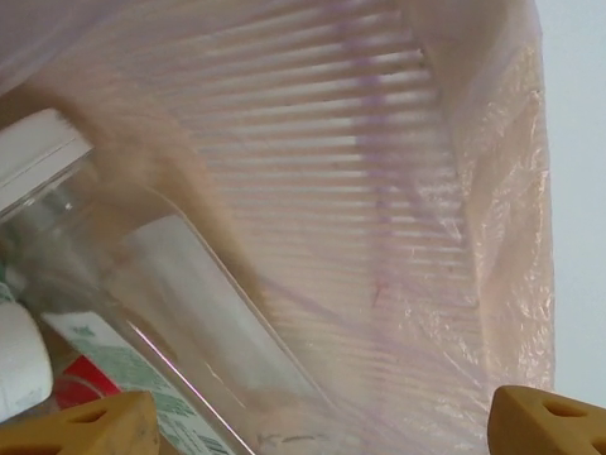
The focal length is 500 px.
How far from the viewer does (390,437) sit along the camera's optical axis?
0.19 meters

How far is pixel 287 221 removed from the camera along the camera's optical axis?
160mm

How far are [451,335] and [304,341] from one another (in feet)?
0.17

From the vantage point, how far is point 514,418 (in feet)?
0.27

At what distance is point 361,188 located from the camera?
144 millimetres

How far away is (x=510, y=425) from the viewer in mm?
83

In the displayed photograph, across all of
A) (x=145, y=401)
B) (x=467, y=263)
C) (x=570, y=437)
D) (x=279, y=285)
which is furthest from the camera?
(x=279, y=285)

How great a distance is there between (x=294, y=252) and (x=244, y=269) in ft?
0.07

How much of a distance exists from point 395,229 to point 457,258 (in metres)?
0.02

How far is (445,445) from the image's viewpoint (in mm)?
181

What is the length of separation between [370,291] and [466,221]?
0.04m

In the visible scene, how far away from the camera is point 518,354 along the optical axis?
0.15 metres

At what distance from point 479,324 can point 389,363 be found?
0.04 m

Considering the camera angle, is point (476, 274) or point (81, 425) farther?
point (476, 274)

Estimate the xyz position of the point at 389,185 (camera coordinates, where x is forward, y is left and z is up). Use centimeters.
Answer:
(14.1, -2.5, 1.2)

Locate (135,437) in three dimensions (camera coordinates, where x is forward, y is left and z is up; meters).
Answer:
(0.085, 0.029, -0.036)

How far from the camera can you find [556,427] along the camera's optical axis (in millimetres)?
72

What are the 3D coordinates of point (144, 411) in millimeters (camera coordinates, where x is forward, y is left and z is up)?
(89, 28, -33)

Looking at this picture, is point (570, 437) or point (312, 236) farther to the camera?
point (312, 236)

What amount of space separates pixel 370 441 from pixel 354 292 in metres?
0.07

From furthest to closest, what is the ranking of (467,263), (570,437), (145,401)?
(467,263) → (145,401) → (570,437)

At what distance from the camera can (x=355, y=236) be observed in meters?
0.15

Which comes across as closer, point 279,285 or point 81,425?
point 81,425
